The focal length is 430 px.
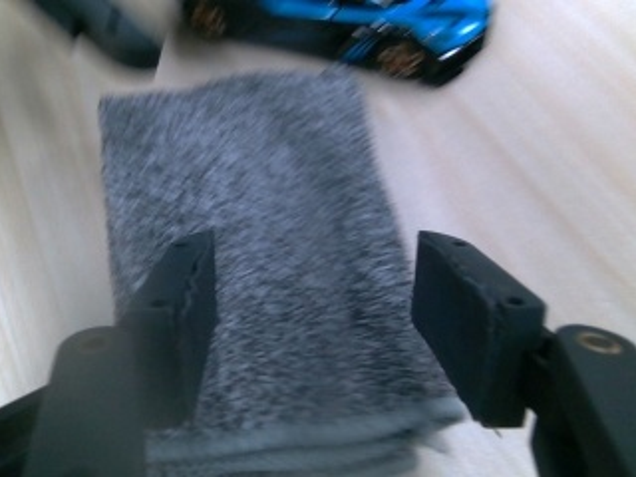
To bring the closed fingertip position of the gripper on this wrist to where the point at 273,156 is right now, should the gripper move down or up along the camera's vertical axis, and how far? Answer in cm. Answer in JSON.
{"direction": "up", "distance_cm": 3.8}

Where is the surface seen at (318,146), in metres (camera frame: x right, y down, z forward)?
(0.000, -0.036, 0.168)

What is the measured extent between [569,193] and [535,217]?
0.058ft

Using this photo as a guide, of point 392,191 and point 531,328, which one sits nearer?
point 531,328

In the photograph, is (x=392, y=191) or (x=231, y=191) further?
(x=392, y=191)

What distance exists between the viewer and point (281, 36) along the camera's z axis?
0.193 meters

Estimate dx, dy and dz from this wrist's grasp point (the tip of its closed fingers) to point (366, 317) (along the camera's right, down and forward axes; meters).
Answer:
(0.016, 0.016, 0.014)

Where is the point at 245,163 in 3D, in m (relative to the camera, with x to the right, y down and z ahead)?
(-0.028, -0.028, 0.162)

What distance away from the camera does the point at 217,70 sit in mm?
201

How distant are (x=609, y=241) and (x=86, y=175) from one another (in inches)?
8.22

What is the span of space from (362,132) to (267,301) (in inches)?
3.20

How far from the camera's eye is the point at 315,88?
0.180 metres

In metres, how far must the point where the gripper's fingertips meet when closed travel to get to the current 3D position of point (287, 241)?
0.033

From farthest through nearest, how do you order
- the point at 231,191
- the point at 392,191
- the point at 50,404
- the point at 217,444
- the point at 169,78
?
the point at 169,78 → the point at 392,191 → the point at 231,191 → the point at 217,444 → the point at 50,404

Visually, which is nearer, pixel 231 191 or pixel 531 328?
pixel 531 328

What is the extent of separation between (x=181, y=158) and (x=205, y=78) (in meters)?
0.059

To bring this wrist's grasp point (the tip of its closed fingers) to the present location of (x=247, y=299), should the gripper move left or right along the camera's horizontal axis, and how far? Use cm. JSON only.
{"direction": "left", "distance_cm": 2.0}

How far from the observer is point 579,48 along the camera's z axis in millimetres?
204

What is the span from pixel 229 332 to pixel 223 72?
0.133 metres

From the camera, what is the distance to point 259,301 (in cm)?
13.1

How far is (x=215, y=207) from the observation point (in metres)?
0.150

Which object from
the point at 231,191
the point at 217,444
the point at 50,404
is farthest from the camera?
the point at 231,191

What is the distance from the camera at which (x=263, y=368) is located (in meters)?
0.117

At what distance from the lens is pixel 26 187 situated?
176 millimetres

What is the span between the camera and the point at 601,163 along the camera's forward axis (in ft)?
0.593

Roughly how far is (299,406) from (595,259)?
12.3 cm

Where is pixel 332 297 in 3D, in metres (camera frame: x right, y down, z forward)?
(0.004, 0.018, 0.132)
